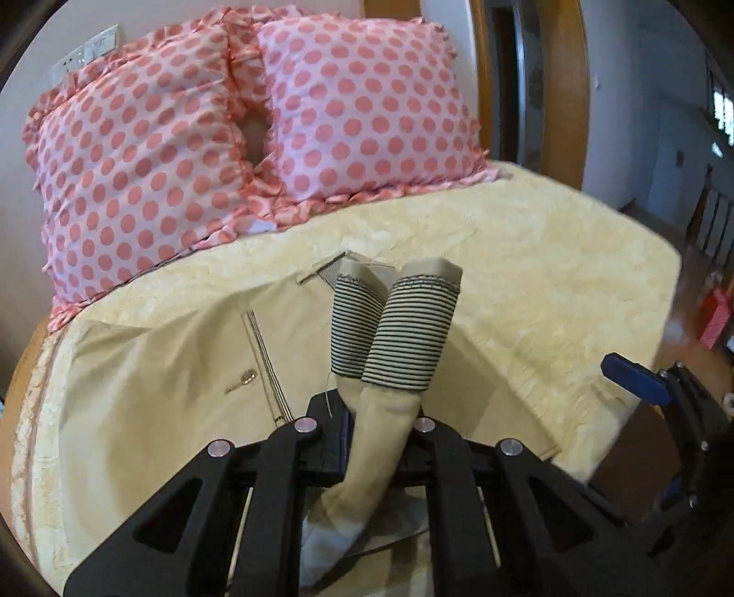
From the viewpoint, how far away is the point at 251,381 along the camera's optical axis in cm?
17.6

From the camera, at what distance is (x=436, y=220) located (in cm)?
35.0

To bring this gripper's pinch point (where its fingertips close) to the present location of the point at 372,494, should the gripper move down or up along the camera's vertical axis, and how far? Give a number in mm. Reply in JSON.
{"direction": "down", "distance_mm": 18}

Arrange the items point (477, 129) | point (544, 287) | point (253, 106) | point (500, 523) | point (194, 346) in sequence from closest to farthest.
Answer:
point (500, 523), point (194, 346), point (544, 287), point (253, 106), point (477, 129)

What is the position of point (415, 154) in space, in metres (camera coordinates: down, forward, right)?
(-0.239, 0.419, 0.081)

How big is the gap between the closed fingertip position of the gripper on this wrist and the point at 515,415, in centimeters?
9.2

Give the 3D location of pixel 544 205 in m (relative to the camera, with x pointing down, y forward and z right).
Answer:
(-0.153, 0.381, 0.295)

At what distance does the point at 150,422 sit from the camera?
14.2cm

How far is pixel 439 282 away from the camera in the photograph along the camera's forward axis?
0.237 ft

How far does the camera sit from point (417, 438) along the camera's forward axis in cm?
7.6

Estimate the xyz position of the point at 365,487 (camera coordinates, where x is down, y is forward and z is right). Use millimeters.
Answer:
(51, 63, 0)

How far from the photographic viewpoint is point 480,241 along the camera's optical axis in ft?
0.98

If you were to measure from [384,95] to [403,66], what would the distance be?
83 mm

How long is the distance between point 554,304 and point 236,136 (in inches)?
19.50

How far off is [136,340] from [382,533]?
25.0 cm

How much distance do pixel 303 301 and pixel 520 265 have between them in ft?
0.70

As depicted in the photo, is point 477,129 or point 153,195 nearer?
point 153,195

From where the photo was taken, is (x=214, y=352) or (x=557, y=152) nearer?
(x=214, y=352)

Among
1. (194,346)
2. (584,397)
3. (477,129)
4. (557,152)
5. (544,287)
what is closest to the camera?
(584,397)

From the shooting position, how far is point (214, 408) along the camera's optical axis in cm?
15.8

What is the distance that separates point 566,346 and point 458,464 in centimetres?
16.7

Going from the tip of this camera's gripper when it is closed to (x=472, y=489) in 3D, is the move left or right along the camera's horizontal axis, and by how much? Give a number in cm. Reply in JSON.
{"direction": "right", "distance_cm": 2.5}

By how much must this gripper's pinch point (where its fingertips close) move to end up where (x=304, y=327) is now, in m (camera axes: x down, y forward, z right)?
(-0.013, 0.078, -0.046)

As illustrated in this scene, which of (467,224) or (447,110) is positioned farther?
(447,110)

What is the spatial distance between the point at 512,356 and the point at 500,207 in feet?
0.94

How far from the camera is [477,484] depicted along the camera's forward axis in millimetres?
64

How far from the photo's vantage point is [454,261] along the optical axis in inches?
10.62
